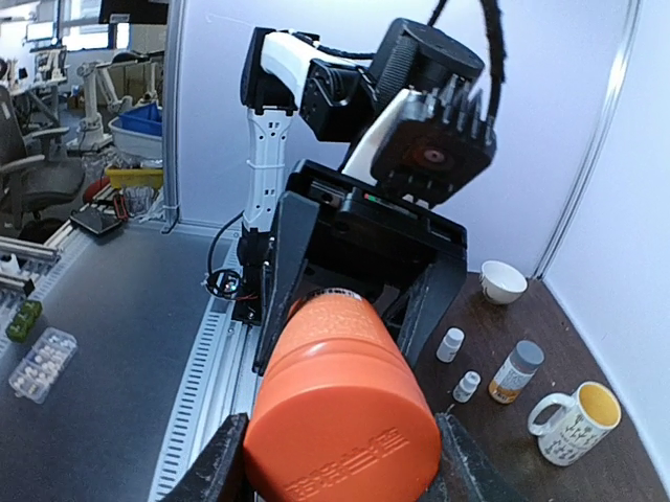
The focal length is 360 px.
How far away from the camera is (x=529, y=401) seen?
1.736 ft

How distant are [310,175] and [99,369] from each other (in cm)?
48.5

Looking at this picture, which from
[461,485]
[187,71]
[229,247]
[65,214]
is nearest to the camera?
[461,485]

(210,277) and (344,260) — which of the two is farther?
(210,277)

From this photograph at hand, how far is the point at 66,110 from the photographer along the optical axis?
10.254 ft

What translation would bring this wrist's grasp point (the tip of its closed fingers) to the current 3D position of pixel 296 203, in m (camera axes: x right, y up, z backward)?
(-0.021, 0.075, -0.067)

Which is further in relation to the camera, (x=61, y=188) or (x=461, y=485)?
(x=61, y=188)

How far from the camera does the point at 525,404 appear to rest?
523 mm

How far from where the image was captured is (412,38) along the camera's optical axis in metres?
0.18

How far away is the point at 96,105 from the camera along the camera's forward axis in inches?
40.31

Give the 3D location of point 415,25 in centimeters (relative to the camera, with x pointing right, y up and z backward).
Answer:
(5.0, 14.8, -20.0)

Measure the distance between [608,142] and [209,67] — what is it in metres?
0.96

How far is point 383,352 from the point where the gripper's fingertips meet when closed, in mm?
28

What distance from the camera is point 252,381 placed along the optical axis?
49.0 centimetres

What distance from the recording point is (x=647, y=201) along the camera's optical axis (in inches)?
22.66

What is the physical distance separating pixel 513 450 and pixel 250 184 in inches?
23.01

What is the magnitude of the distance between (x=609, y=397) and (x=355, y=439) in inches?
21.81

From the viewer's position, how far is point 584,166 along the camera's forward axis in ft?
2.52

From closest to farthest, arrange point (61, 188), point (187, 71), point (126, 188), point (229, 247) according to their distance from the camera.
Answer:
point (187, 71), point (229, 247), point (126, 188), point (61, 188)

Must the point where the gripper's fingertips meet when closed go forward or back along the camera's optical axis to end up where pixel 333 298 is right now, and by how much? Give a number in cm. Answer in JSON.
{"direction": "forward", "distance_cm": 5.3}

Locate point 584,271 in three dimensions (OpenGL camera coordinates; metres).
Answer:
(0.624, -0.059, -0.759)

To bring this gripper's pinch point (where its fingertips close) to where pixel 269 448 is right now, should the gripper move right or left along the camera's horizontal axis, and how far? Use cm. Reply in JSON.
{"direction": "left", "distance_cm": 1.9}

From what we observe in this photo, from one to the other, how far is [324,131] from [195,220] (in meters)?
0.64

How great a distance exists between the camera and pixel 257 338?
22.27 inches

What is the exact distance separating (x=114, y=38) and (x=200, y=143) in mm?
3886

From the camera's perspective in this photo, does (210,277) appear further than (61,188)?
No

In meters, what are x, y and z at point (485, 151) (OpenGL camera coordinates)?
(0.047, 0.032, -0.106)
